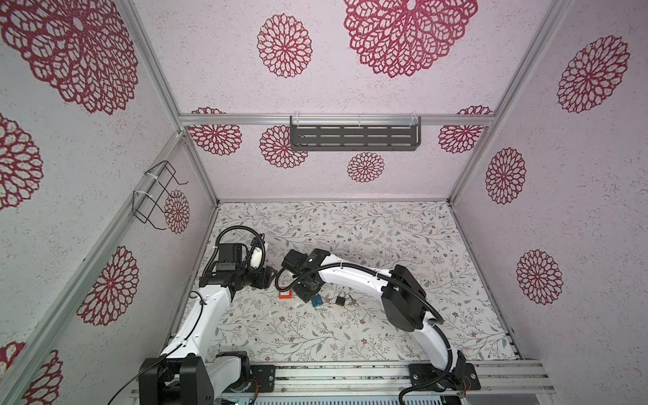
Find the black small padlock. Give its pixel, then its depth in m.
(341, 301), 0.915 m
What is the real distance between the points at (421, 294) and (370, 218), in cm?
62.3
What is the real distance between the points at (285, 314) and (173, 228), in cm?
53.0
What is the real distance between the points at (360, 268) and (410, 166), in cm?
73.0
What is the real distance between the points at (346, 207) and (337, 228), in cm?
14.0
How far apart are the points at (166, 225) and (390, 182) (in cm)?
96.5
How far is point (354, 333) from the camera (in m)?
0.845
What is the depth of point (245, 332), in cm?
84.5
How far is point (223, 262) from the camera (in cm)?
65.0
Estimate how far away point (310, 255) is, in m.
0.681
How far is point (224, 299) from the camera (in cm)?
56.1
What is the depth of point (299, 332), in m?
0.844
